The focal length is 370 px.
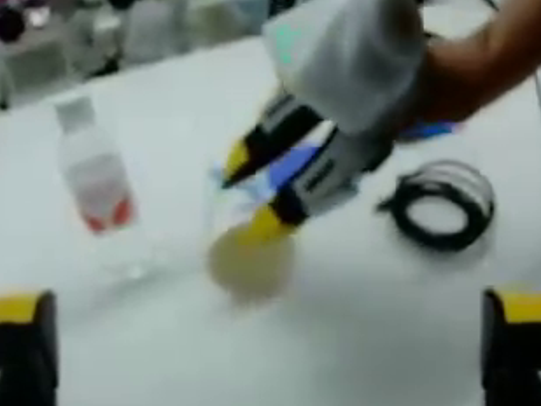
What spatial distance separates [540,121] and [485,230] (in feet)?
1.047

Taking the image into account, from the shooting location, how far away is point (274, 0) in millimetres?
2605

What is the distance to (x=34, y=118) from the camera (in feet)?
2.677

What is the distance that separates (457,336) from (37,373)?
267 millimetres

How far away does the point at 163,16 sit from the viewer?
2250 mm

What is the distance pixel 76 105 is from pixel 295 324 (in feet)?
0.778

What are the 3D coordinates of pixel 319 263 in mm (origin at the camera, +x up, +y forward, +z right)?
(-55, 333, 44)

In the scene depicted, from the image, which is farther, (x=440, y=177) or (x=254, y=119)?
(x=254, y=119)

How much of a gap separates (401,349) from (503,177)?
0.883 ft

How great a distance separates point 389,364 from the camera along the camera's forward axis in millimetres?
239

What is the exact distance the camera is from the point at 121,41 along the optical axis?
89.24 inches

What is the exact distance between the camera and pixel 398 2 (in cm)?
13.5

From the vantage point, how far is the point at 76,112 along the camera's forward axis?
25.1cm

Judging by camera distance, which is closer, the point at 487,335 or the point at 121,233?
the point at 487,335

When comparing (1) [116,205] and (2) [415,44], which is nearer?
(2) [415,44]

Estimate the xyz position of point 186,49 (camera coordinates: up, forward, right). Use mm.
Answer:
(1085, 2463, -610)

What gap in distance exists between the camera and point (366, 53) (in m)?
0.146
